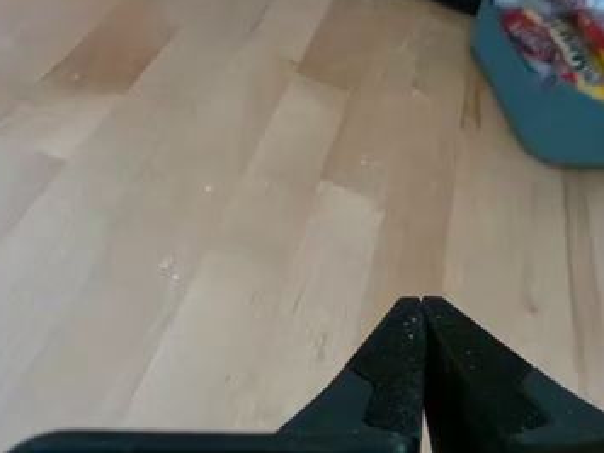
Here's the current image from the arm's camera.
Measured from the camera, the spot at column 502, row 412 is six centimetres away.
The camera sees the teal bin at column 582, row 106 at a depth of forty centimetres.
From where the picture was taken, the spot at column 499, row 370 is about seven centimetres away.
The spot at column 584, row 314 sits thirty-five centimetres from the camera.
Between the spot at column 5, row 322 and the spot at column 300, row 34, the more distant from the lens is the spot at column 300, row 34.
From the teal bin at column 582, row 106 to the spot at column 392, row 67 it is sixteen centimetres.
